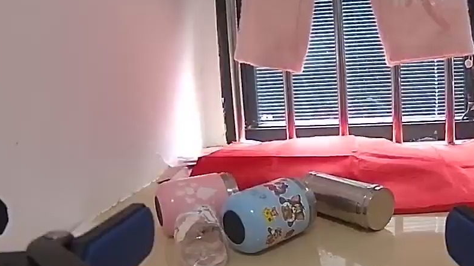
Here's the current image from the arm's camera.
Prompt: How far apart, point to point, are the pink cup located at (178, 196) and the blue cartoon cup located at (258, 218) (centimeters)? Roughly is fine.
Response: 14cm

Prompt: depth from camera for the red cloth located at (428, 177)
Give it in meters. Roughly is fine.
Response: 0.79m

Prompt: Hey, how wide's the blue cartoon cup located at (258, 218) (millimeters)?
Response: 78mm

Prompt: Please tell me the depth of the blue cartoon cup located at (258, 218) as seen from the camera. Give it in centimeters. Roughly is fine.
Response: 54cm

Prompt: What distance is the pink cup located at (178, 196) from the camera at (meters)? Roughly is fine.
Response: 0.61m

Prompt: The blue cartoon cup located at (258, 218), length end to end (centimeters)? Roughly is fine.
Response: 13cm

